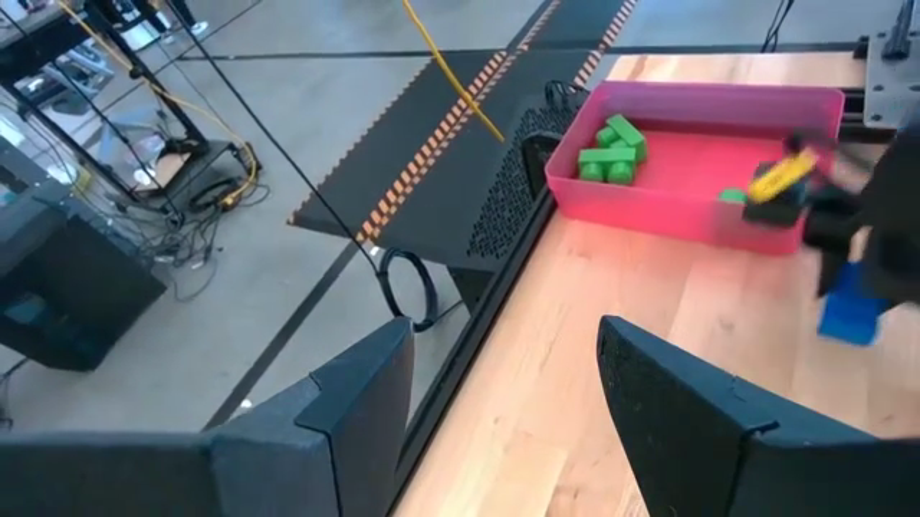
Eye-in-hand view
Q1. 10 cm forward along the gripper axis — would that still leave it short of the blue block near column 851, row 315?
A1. Yes.

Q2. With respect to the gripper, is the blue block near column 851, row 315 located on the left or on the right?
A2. I'm going with right.

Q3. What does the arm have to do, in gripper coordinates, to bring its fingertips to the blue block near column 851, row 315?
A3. Shift 26.2 cm to the right, 9.0 cm down and 19.7 cm forward.

